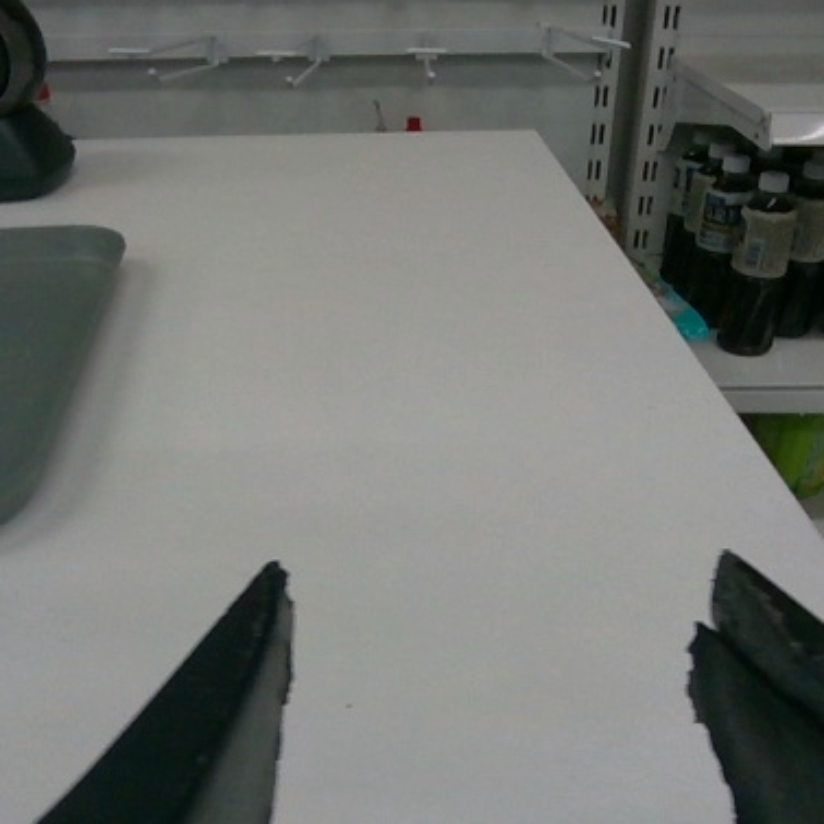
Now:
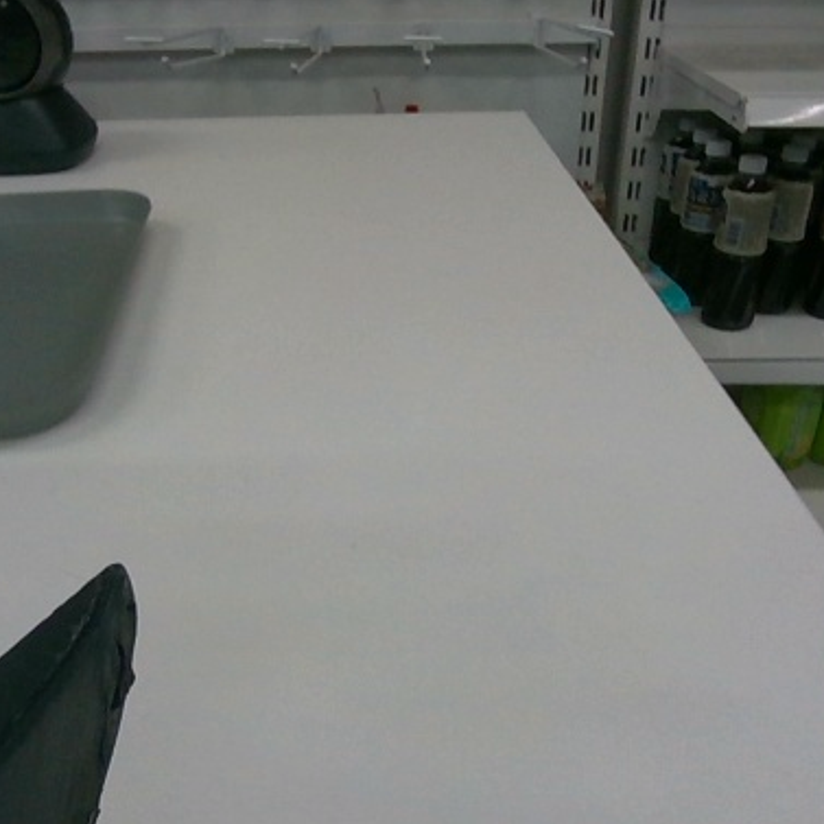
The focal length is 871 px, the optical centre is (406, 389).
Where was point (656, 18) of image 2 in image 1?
[670, 27]
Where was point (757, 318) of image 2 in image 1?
[776, 342]
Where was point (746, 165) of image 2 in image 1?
[767, 182]
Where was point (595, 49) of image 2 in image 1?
[606, 59]
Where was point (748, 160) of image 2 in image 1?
[769, 178]
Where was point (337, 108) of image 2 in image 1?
[336, 119]
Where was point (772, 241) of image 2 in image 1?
[793, 262]
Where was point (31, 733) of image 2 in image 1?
on the gripper
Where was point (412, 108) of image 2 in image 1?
[414, 122]
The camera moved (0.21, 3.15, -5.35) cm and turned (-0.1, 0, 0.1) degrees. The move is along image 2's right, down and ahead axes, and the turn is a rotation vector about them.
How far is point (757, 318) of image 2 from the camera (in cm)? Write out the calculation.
Match in image 1: (776, 342)
Lens distortion: small
Corrected for the turn = (776, 342) rotated by (0.1, 0, -0.1) degrees = (776, 340)
Disparity in y = 340 − 318 = 22 px
Pixels from centre = 340 − 389 = -49 px
Depth = (focal length × move down − pixels from centre × move ahead) ÷ disparity = (871 × 3.15 − (-49) × (-5.35)) ÷ 22 = (2743.65 − 262.15) ÷ 22 = 2481.5 ÷ 22 = 112.8 cm
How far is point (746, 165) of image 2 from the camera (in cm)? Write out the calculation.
Match in image 1: (767, 182)
Lens distortion: small
Corrected for the turn = (767, 182) rotated by (0.1, 0, -0.1) degrees = (767, 180)
Disparity in x = 767 − 746 = 21 px
Pixels from centre = 767 − 406 = 361 px
Depth = (focal length × move right − pixels from centre × move ahead) ÷ disparity = (871 × 0.21 − 361 × (-5.35)) ÷ 21 = (182.91 − (-1931.35)) ÷ 21 = 2114.26 ÷ 21 = 100.7 cm
